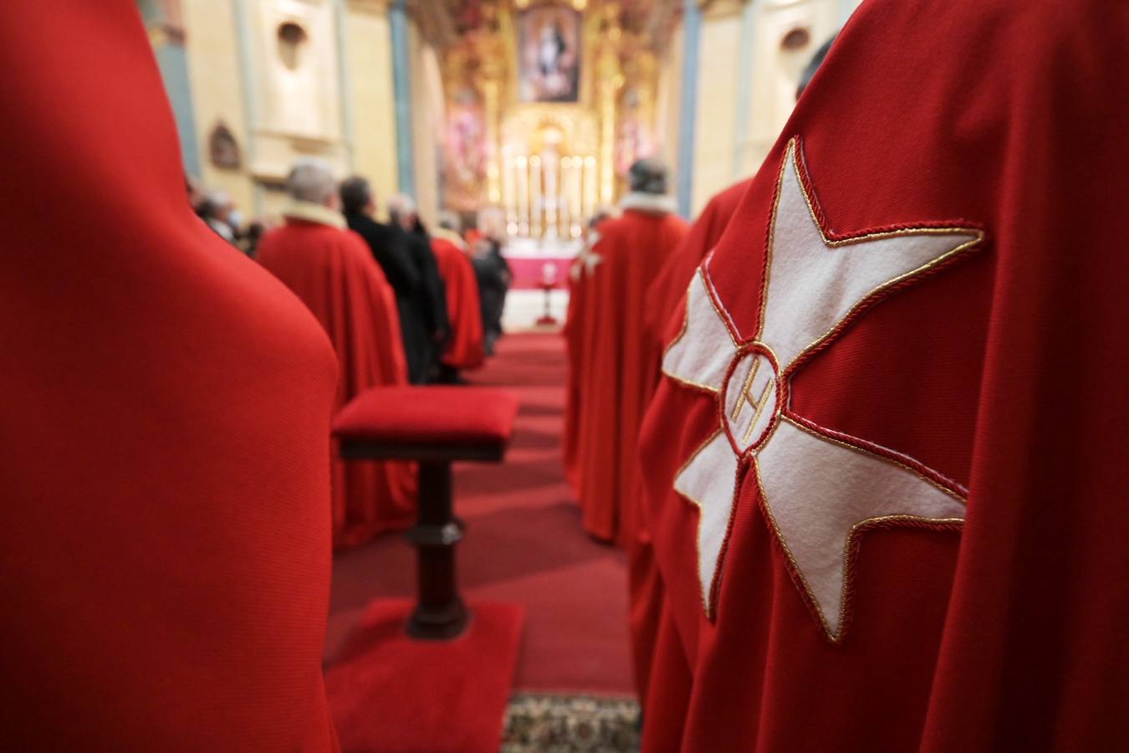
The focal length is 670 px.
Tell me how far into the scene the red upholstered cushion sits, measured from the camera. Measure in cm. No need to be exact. 175 centimeters
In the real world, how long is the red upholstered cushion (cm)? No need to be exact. 48 centimeters
